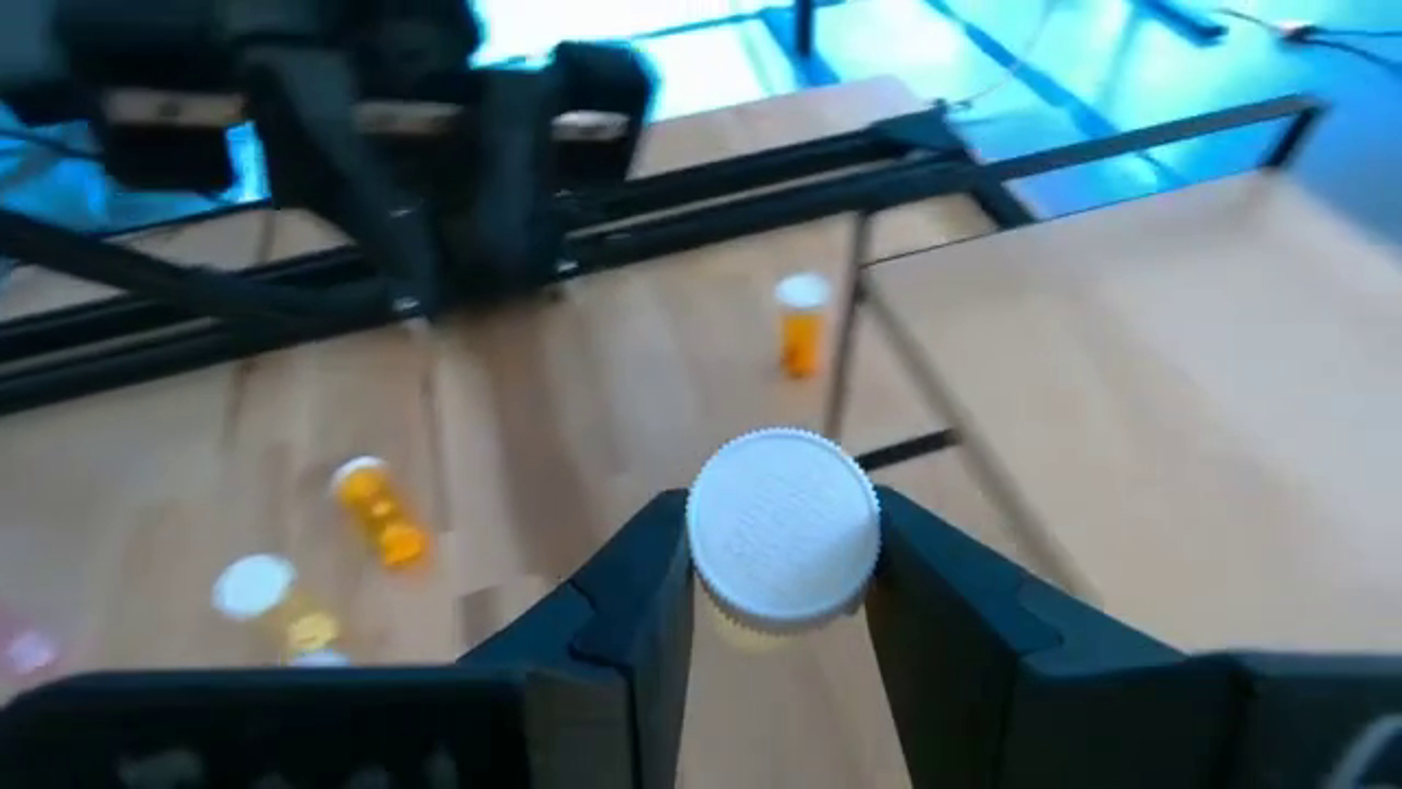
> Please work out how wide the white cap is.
About 2.5 centimetres.
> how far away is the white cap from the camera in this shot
About 9.3 centimetres.
